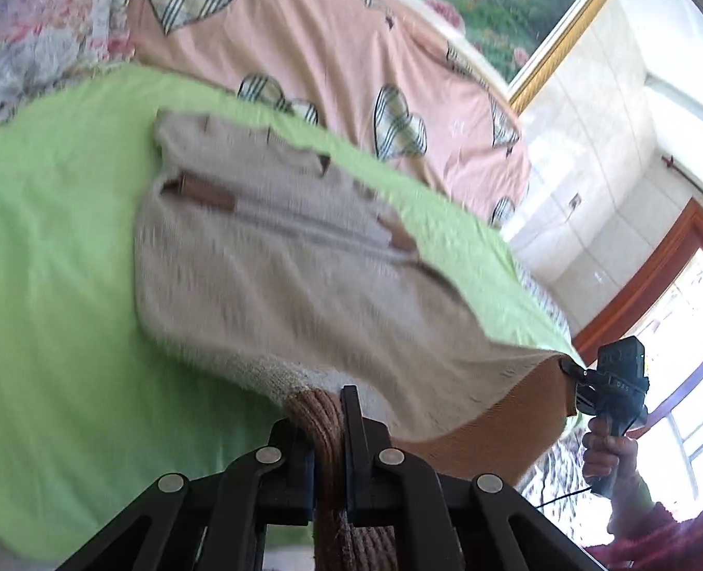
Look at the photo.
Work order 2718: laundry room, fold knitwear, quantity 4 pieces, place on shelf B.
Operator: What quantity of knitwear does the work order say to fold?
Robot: 4 pieces
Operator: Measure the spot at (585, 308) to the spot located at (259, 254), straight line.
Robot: 220.6 cm.
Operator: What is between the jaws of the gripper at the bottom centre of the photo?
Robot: A brown ribbed part of the knitwear.
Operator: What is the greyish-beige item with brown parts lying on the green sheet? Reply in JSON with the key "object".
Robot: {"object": "knitted garment"}
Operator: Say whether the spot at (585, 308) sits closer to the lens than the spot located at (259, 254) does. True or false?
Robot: False.
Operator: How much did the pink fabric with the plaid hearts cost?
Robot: Can't tell from the photo.
